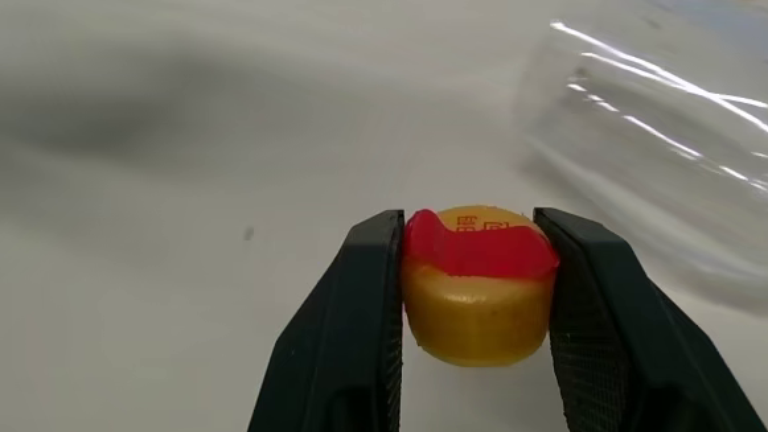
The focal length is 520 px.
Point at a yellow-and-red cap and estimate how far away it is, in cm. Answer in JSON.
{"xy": [476, 283], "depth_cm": 7.7}
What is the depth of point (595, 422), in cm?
6.9
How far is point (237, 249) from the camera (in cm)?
16.4
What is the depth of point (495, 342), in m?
0.077
